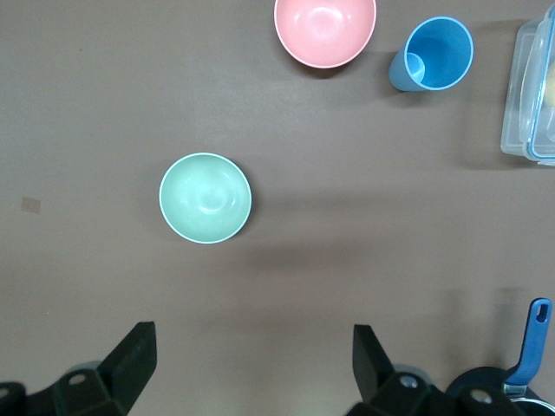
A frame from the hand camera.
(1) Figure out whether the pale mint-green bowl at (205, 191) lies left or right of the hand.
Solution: left
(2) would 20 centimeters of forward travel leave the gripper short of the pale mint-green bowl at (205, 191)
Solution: Yes.
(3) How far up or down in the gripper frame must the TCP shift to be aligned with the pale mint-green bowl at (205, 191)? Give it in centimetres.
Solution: up 4.5
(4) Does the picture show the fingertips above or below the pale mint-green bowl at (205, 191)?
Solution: Below.
